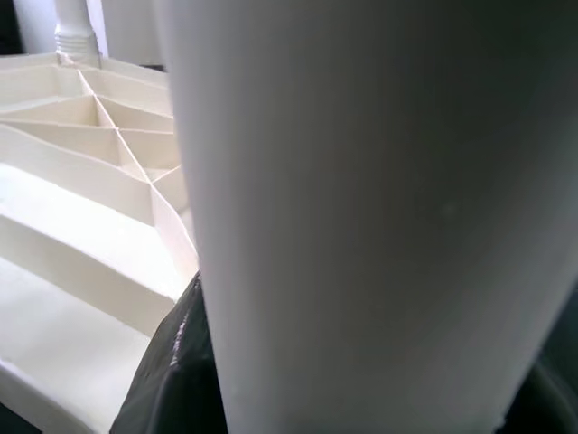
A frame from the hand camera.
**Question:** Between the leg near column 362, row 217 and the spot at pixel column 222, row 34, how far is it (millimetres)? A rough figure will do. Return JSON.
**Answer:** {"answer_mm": 29}

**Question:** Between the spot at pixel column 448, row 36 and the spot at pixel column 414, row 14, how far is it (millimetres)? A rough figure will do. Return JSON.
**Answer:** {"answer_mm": 4}

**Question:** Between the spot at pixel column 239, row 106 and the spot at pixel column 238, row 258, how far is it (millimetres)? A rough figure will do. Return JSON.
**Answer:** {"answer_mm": 22}

